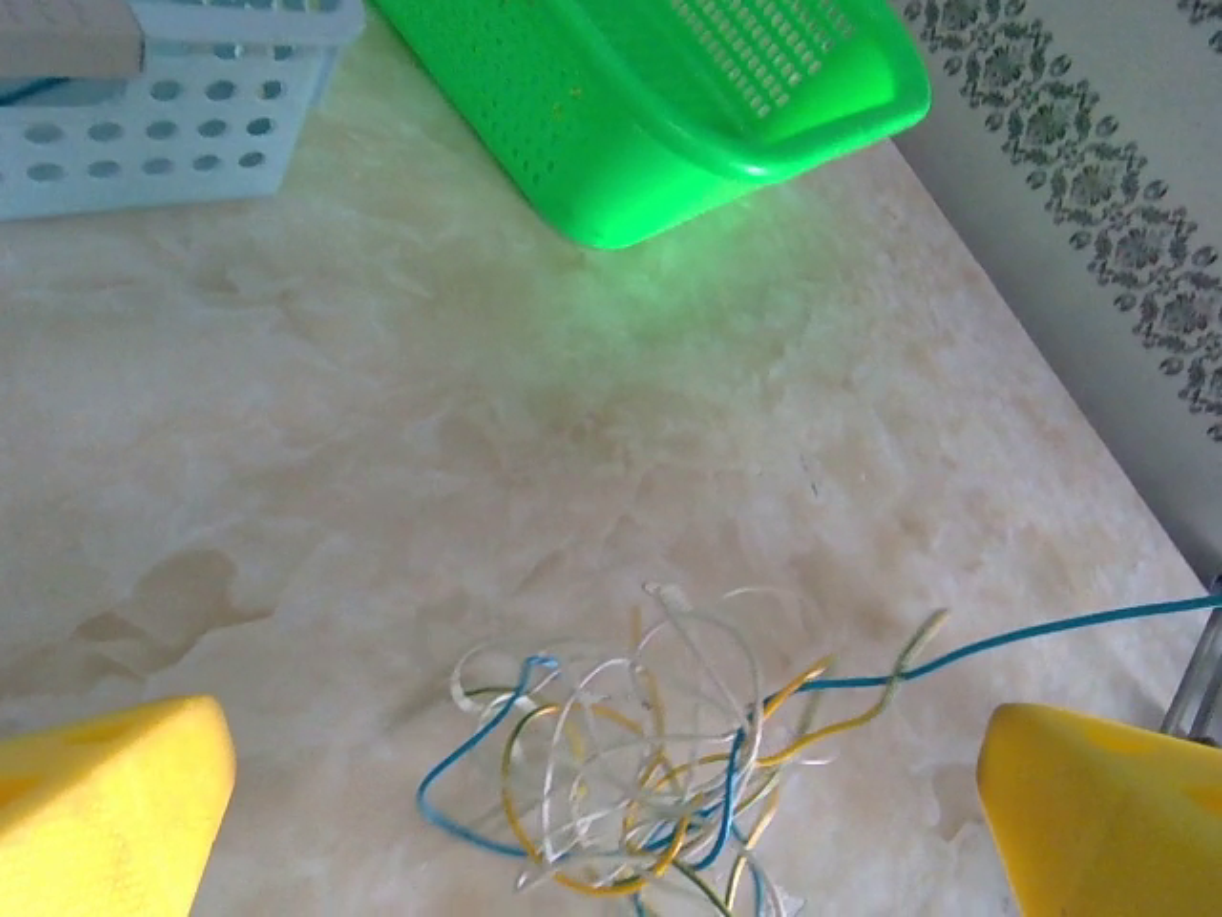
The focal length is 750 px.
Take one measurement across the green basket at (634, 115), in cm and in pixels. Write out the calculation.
True span ≈ 21.3 cm
Edge pixels: (470, 124), (913, 124)
Apparent span = 913 − 470 = 443 px
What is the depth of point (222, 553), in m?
0.212
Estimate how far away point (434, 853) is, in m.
0.206
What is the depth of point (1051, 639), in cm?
40.5
